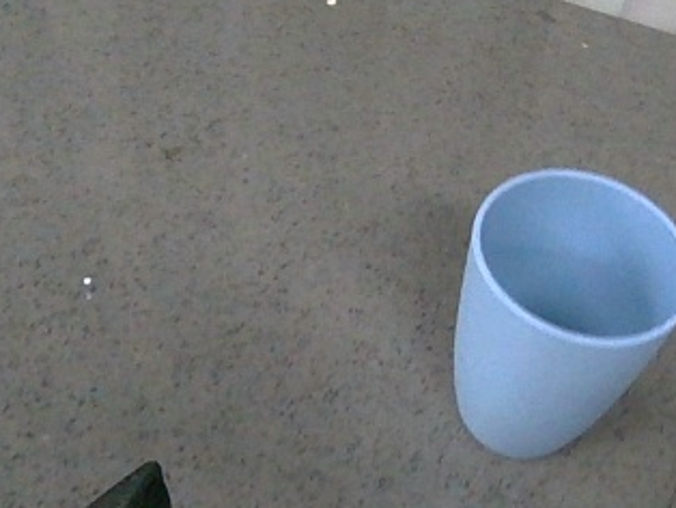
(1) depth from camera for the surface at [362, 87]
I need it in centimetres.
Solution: ~49.7 centimetres
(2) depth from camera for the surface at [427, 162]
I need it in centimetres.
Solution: ~45.8 centimetres
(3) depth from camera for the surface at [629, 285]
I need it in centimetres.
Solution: ~31.9 centimetres
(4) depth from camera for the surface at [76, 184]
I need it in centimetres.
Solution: ~43.1 centimetres
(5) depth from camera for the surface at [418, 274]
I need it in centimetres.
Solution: ~40.5 centimetres
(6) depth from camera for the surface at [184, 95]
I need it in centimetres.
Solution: ~48.1 centimetres
